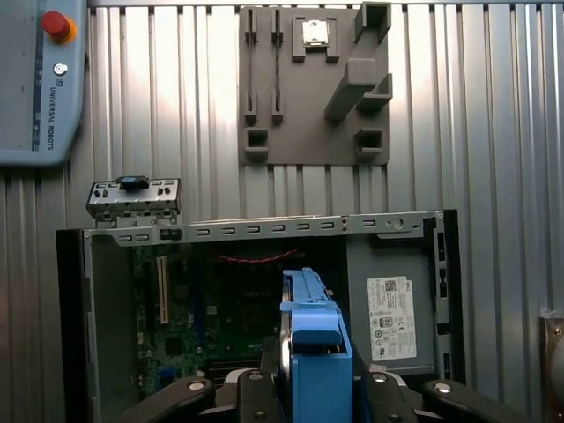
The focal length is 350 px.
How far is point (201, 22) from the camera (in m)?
0.485
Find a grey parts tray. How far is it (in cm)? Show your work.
Pixel: (315, 79)
Edge pixels: (240, 83), (390, 83)
Apparent span = 390 - 240 = 150 px
Physical span ≈ 20.1 cm
Depth = focal length × physical span / apparent span = 350 × 20.1 / 150 = 46.9 cm
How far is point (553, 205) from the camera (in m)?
0.498
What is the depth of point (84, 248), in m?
0.307
